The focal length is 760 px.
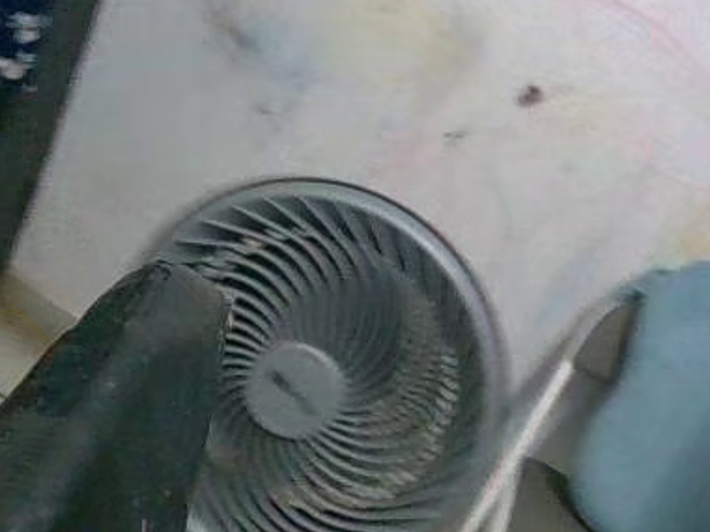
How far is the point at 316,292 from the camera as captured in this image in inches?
18.51

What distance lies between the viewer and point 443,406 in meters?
0.465

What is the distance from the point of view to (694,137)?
104.5 centimetres

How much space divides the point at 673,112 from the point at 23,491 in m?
1.122

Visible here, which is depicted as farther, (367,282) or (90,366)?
(367,282)

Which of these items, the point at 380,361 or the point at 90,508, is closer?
the point at 90,508

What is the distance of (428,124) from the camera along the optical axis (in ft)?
3.826

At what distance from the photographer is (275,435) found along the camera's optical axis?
0.483 meters

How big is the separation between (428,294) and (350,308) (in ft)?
0.161

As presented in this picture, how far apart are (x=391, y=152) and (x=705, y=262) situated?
1.614 feet

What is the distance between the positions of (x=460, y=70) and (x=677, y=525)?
2.308 feet

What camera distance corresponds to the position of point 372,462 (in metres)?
0.475

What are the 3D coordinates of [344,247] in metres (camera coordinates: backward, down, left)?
(-0.467, -0.011, 0.006)

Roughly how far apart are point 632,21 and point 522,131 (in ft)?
0.704

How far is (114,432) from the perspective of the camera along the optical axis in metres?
0.067

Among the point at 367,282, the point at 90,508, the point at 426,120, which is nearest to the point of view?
the point at 90,508

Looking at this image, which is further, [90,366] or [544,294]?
[544,294]

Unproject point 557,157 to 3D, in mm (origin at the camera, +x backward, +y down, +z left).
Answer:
(-1111, -159, -299)

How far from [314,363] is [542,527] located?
0.612 metres

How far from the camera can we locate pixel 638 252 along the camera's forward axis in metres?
1.092

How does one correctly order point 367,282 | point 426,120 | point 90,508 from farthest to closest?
1. point 426,120
2. point 367,282
3. point 90,508

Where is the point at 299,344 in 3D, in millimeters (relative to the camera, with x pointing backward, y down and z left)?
(-472, 49, 34)

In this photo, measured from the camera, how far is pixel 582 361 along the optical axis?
105.5 cm
